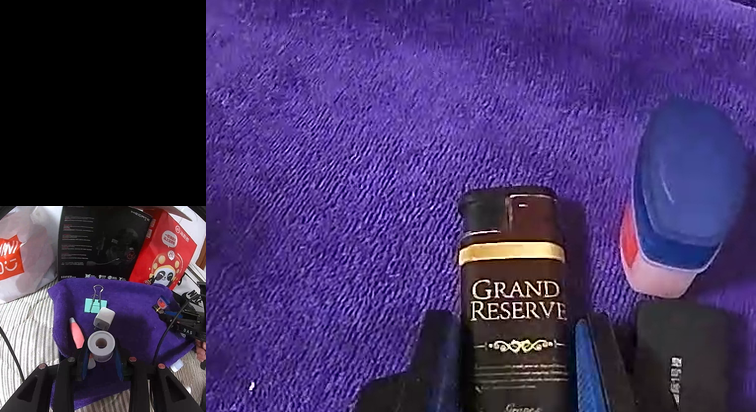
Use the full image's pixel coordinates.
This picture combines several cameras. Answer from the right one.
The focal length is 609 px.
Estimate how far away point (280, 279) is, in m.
0.136
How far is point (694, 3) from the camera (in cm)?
14.0
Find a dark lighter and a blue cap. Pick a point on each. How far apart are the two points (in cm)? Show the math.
Dark lighter: at (518, 365), depth ≈ 11.5 cm
Blue cap: at (686, 187), depth ≈ 11.1 cm
Difference across the image ≈ 4.7 cm
Depth difference = 11.5 - 11.1 = 0.4 cm
Straight-line distance = sqrt(difference across the image^2 + depth difference^2) = sqrt(4.7^2 + 0.4^2) = 4.7 cm
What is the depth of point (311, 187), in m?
0.150
